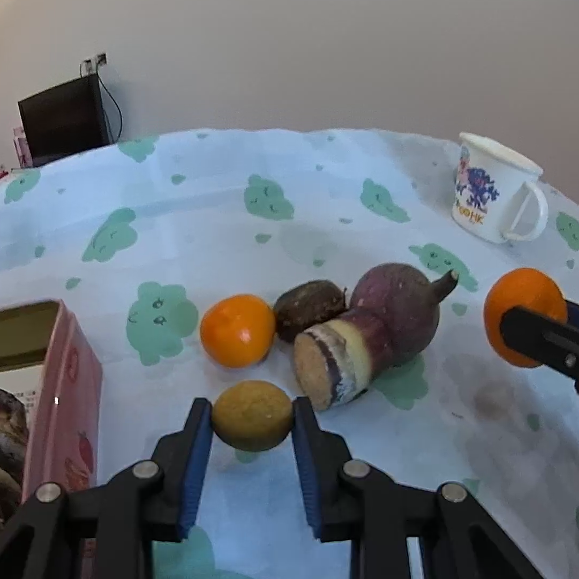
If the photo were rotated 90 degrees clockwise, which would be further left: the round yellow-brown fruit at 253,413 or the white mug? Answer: the round yellow-brown fruit
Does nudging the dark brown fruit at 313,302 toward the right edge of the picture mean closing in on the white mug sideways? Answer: yes
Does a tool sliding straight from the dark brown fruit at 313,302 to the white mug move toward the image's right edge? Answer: yes
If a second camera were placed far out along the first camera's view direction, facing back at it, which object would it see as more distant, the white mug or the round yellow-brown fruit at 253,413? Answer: the round yellow-brown fruit
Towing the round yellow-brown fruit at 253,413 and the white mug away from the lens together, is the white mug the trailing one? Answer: no
